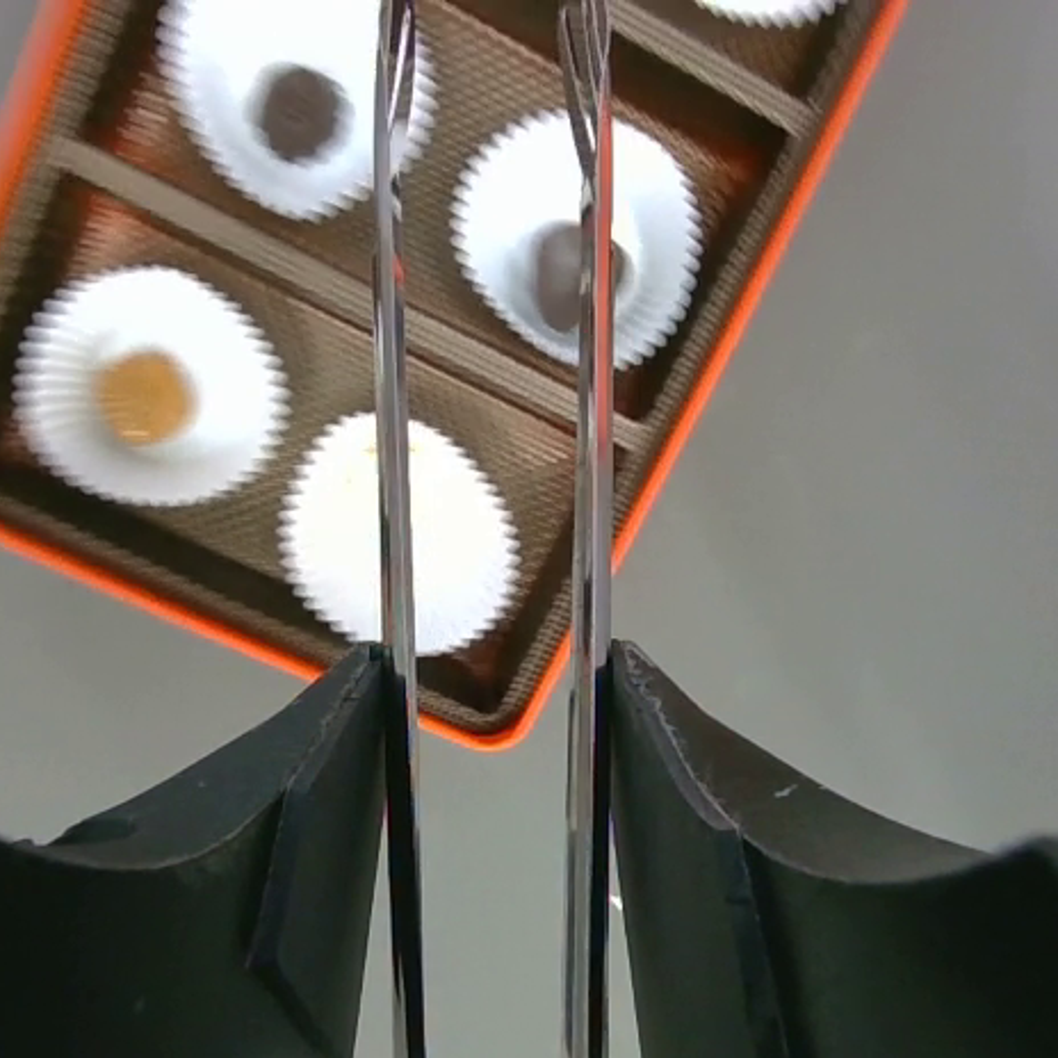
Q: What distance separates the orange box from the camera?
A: The camera is 23.9 cm from the orange box.
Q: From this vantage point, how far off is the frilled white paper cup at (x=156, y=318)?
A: It's 27.3 cm away.
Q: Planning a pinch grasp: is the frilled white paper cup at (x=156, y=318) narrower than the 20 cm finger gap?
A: Yes.
